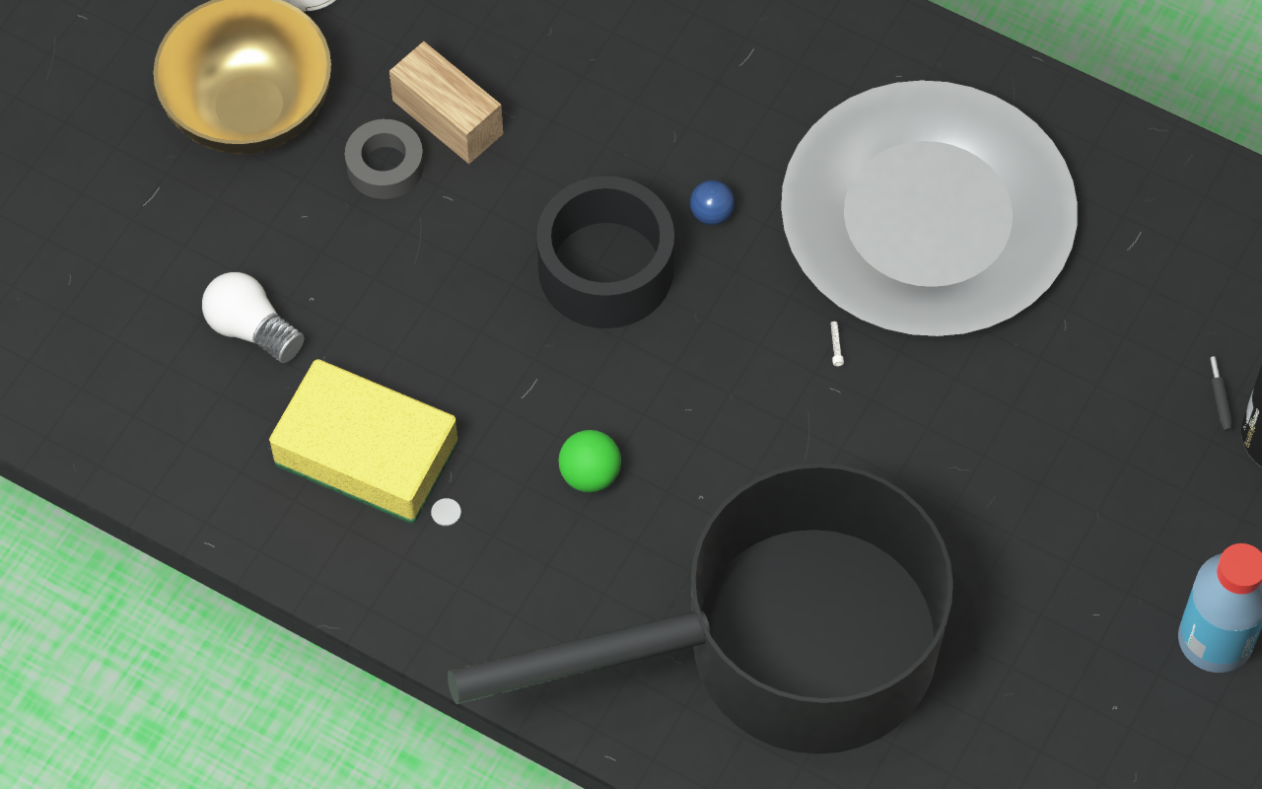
Tell me the distance between the camera and pixel column 558, row 656. I need it in m. Reply in plain English.
Answer:
Approximately 2.20 m.
camera to the sponge at column 364, row 441 distance pls
I need it in m. Reply in plain English.
Answer:
Depth: 2.36 m.
At what distance from the camera does the coin at column 446, row 512 appear in m? Reply in plain English.
Answer:
Estimated at 2.37 m.
What's the distance to the bulb at column 248, row 316 from the camera position in m? Reply in plain English.
Answer:
That's 2.40 m.
I want to know how far pixel column 27, row 387 is from the camera. I need it in m. Reply in plain English.
Answer:
About 2.42 m.
How much distance separates the camera from the plug at column 1221, row 397 in m? Reply in plain English.
Answer:
Close to 2.40 m.
